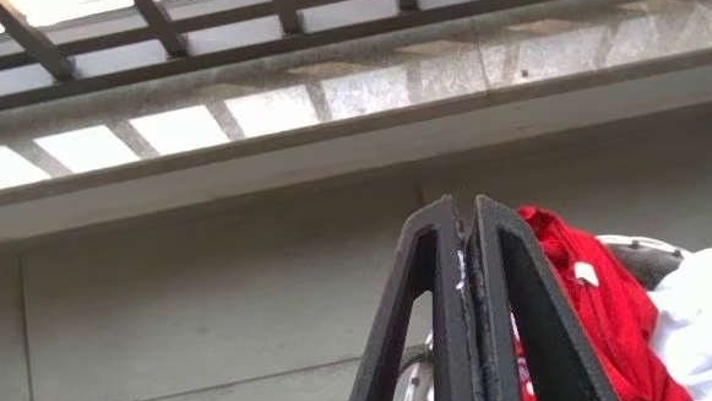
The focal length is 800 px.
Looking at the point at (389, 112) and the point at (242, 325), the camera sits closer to the point at (389, 112).
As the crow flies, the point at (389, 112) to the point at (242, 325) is 16.6 in.
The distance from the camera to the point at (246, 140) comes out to 38.7 in.
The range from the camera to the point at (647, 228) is 44.2 in.
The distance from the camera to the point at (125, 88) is 39.7 in.
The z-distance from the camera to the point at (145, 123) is 39.1 in.
